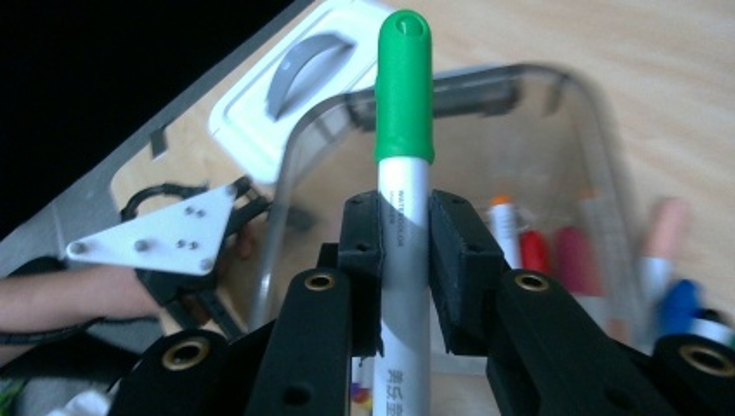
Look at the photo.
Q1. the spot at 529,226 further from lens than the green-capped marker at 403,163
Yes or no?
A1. Yes.

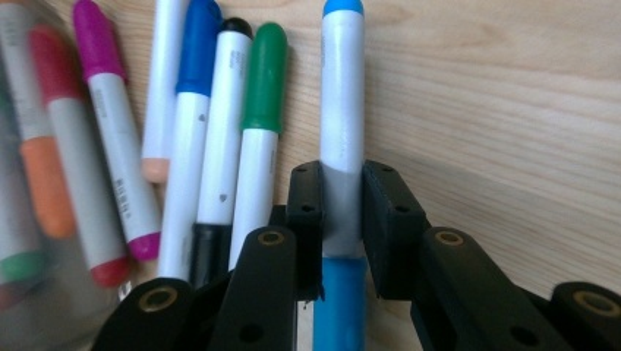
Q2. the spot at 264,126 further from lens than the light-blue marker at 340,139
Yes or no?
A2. Yes.

